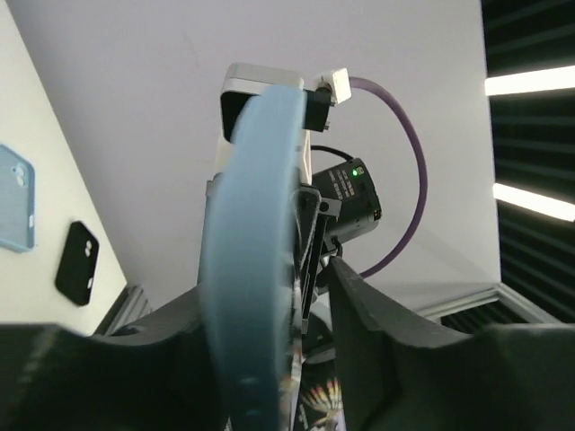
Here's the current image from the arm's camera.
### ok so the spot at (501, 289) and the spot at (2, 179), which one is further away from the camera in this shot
From the camera's viewpoint, the farther of the spot at (501, 289) and the spot at (2, 179) is the spot at (501, 289).

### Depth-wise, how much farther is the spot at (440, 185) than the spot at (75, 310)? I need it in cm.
Taking the spot at (75, 310) as the reference, the spot at (440, 185) is farther away by 26.5 centimeters.

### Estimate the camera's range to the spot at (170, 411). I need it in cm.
In this image, the depth of the spot at (170, 411) is roughly 6.3 centimeters.

